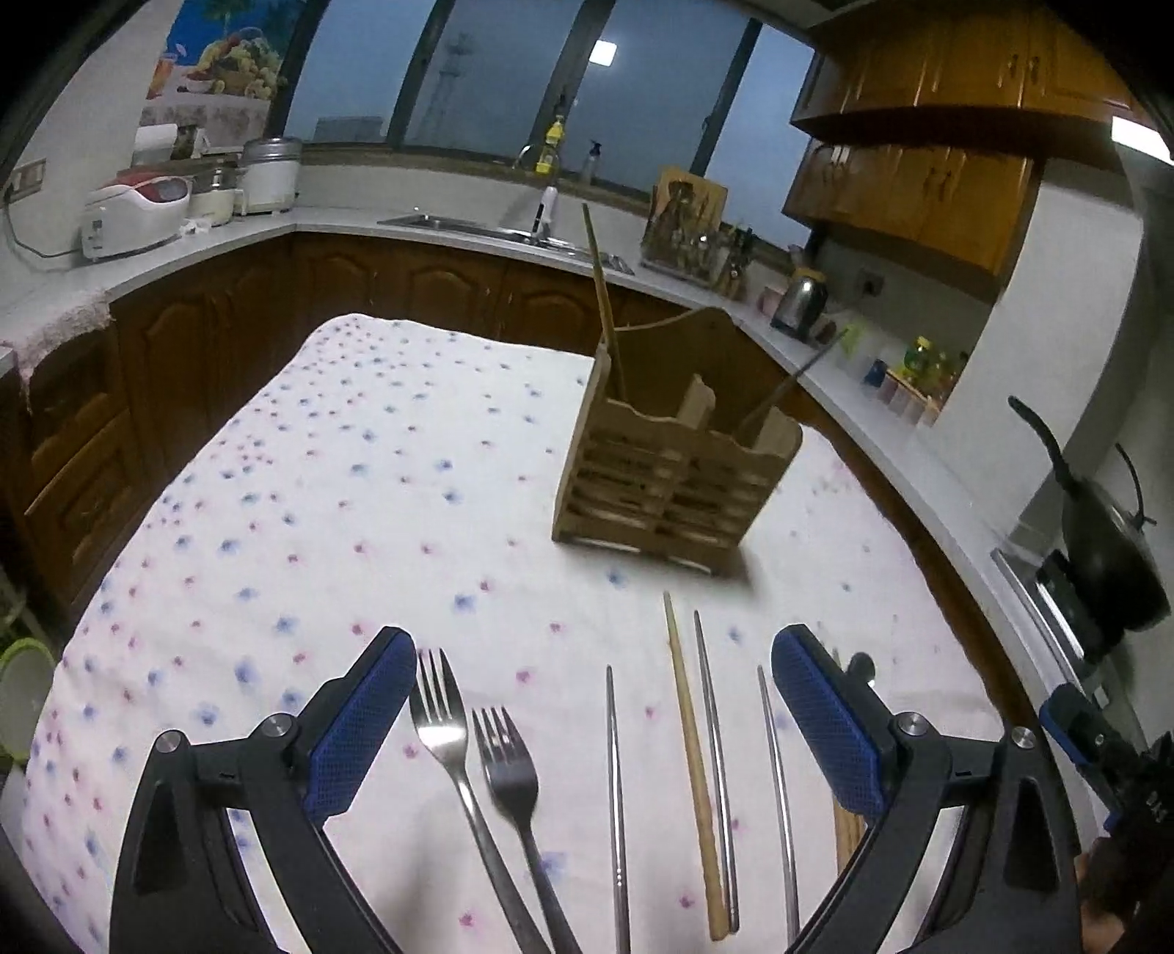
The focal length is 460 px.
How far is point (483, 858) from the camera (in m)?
0.175
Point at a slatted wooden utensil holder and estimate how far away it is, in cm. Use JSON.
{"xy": [658, 478], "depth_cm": 34.3}
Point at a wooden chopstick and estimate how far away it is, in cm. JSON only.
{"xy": [711, 869], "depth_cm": 18.6}
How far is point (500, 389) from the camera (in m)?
0.574
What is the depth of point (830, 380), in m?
1.021
